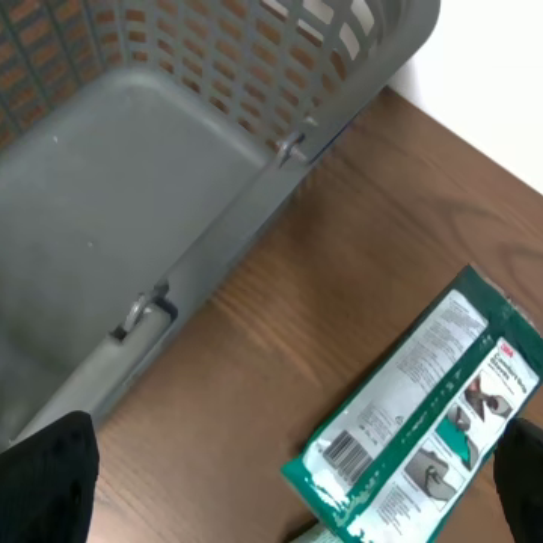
For the green packet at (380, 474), what's the left/right correction for the gripper? (in centimetres) A rough figure will do. Leave out the unit. Count left as positive. -7
What advance is still needed to bring the fingertips level with the green packet? (in centimetres) A rough figure will do. Leave out the unit. 23
In the camera on the hand, the green packet is how much up or down from the gripper center line? (in centimetres) A rough figure will do. Leave out the unit. Use signs: + is up. -27
